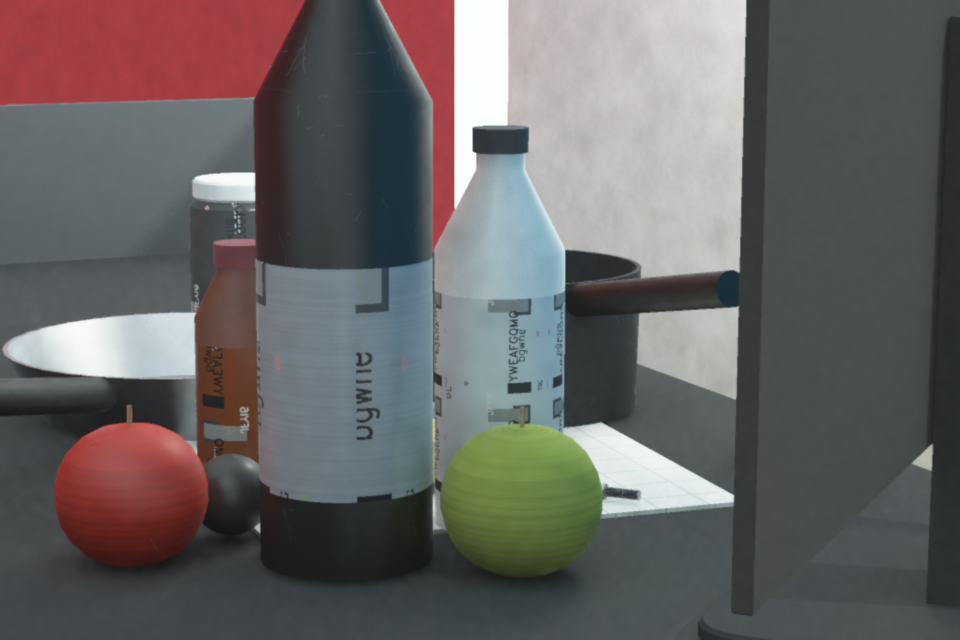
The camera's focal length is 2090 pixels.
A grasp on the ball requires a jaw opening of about 1 inch.
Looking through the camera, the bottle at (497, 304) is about 43 inches away.
